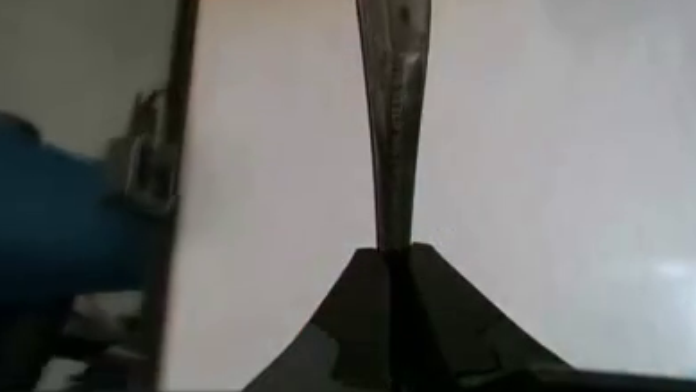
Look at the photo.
[request] which is deeper the plain metal spoon seen at [392, 65] or the spot at [337, 77]
[reply] spot at [337, 77]
[request] Which is the far one, the spot at [267, 81] or the spot at [396, 106]?
[reply] spot at [267, 81]
[request] Depth check: is the spot at [244, 153] in front of the spot at [16, 33] from the camera's point of view? Write 1 for yes and 0 for no.
[reply] 1
[request] Under 23 centimetres from the camera, the spot at [192, 144]? Write 1 for yes and 0 for no.
[reply] 0
[request] I want to know how far the spot at [278, 188] is from the camera. Answer in centimeters. Number only.
[reply] 39.3
[request] How long would a straight line from the spot at [192, 144] to the plain metal spoon seen at [392, 65] be in centimeters? Number only.
[reply] 34.4
